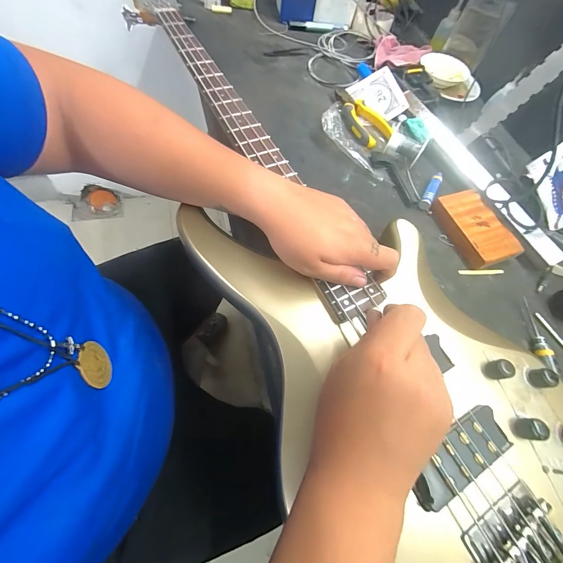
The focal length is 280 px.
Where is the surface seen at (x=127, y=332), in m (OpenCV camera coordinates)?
(-0.182, 0.061, 0.326)

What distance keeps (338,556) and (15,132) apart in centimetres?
39.4

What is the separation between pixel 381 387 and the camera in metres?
0.178

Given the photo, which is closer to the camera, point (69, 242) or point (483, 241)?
point (69, 242)

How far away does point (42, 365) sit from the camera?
197 millimetres

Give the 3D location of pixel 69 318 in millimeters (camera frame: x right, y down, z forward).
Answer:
(-182, 31, 236)

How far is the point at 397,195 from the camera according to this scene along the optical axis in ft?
1.472

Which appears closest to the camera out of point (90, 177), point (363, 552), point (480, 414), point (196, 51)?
point (363, 552)

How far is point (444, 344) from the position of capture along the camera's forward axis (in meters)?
0.296

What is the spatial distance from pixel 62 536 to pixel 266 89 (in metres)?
0.642

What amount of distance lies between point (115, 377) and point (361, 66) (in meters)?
0.694

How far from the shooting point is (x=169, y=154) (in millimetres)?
265

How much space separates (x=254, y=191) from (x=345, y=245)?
0.341ft

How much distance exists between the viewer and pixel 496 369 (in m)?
0.280

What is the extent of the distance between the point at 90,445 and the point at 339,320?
23.5 cm

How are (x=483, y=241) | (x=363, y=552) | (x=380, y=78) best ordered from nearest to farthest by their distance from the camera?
(x=363, y=552)
(x=483, y=241)
(x=380, y=78)

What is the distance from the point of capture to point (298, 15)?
0.616 metres

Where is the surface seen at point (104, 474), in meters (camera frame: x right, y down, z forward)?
(-0.137, 0.150, 0.215)

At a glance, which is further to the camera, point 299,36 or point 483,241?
point 299,36

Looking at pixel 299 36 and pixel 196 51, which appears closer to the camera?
pixel 196 51

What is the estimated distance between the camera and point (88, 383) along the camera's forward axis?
236mm

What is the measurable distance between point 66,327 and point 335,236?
0.251m

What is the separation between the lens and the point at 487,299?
38.3cm
